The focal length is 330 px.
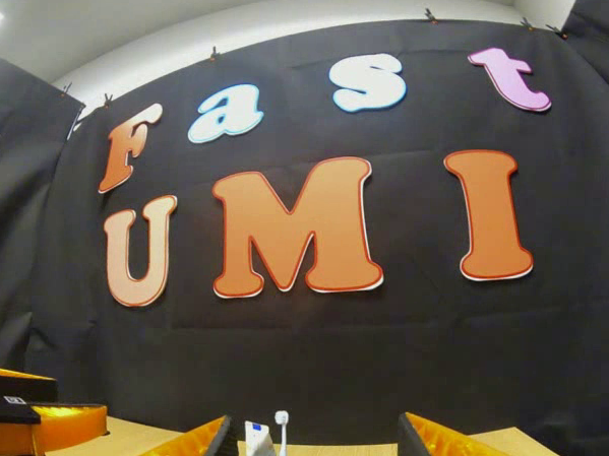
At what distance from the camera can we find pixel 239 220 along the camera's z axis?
2.343 feet

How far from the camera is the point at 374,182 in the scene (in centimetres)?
64.7

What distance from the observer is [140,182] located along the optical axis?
87.1cm

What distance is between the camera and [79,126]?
1.051 meters

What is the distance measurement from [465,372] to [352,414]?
251 mm

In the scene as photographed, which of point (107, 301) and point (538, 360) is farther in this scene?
point (107, 301)

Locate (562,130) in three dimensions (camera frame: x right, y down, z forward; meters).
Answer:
(0.594, -0.298, 0.555)

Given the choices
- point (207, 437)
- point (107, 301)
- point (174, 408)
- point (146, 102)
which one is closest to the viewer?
point (207, 437)

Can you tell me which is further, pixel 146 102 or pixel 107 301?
pixel 146 102

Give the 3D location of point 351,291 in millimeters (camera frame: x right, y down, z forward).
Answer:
(90, 138, 604)

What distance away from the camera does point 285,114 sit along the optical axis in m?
0.779

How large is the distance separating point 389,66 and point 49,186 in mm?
1191

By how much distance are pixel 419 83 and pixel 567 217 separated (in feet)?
1.595

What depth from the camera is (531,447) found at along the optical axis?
34.4cm

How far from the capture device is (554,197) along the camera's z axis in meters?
0.526

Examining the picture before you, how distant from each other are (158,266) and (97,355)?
0.411 metres

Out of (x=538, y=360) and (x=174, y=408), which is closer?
(x=538, y=360)

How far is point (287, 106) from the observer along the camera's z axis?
2.579ft

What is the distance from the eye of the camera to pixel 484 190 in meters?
0.572

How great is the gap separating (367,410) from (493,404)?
265 millimetres

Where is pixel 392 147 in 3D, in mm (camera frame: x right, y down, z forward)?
(185, -200, 662)

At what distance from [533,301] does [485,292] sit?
0.344ft

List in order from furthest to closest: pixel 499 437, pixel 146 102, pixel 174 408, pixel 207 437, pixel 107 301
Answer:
pixel 146 102 → pixel 107 301 → pixel 174 408 → pixel 499 437 → pixel 207 437
